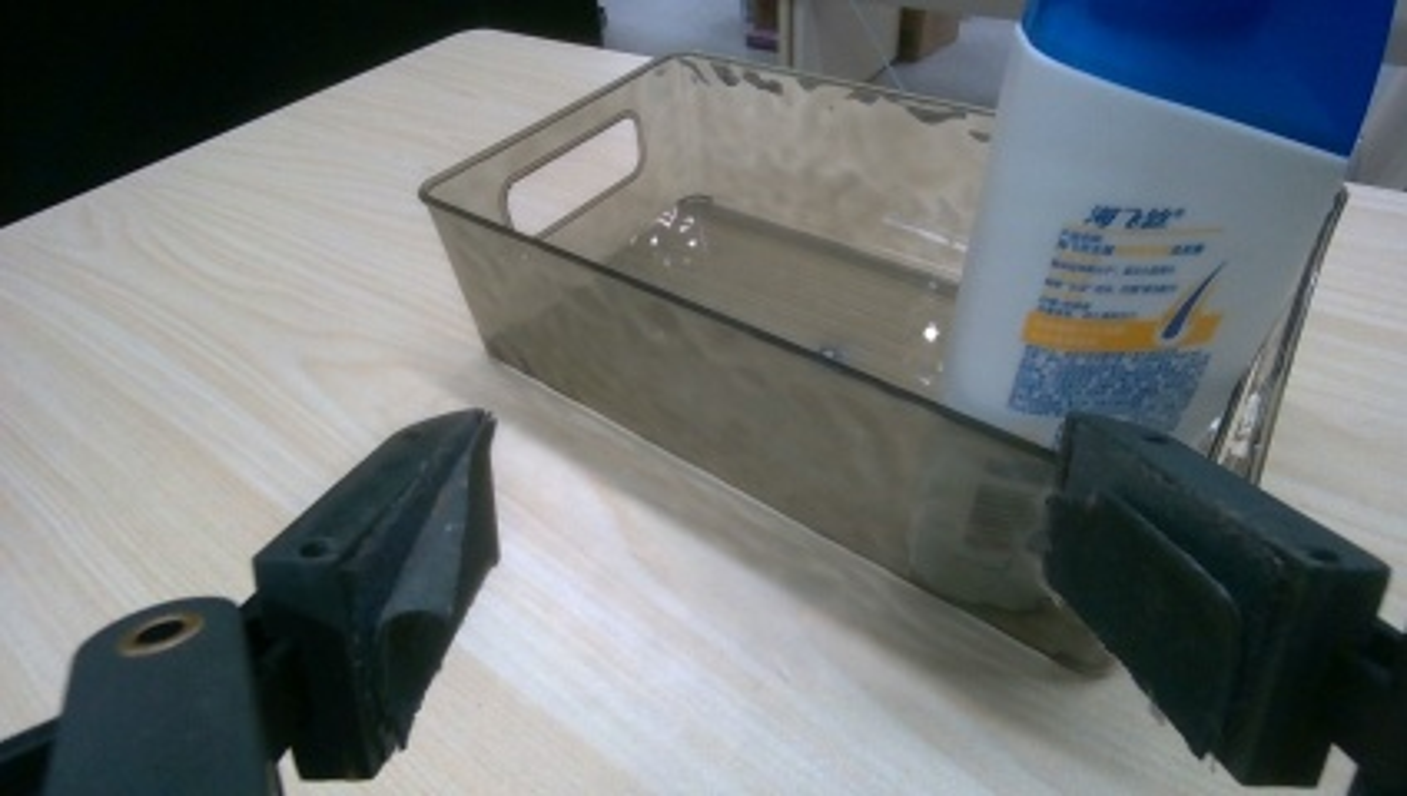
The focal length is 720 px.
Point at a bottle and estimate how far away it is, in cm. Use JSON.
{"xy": [1186, 107], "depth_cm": 10.7}
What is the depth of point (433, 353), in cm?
31.5
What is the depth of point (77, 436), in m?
0.298
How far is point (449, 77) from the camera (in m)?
0.553
